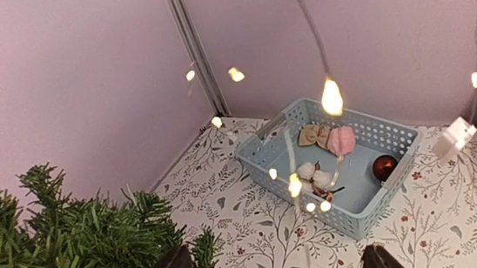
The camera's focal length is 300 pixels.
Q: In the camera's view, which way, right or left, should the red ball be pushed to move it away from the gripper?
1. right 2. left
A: 1.
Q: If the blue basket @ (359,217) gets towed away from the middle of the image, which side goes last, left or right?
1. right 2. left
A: 2.
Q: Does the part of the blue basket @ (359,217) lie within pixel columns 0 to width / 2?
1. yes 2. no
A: 2.
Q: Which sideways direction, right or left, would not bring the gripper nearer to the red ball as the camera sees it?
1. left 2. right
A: 1.
